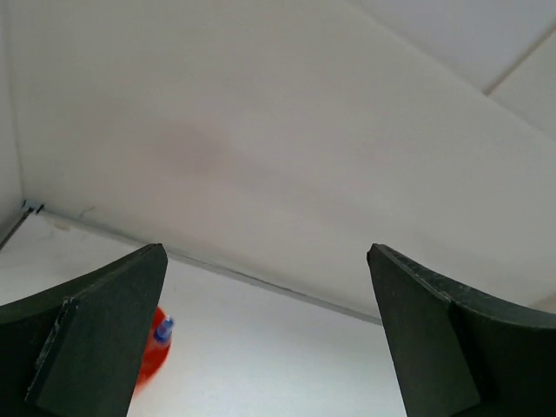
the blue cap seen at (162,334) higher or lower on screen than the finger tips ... Lower.
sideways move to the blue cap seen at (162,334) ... Left: 16.4 centimetres.
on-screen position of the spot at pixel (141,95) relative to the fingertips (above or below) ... Above.
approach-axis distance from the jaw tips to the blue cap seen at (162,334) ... 9.2 centimetres.
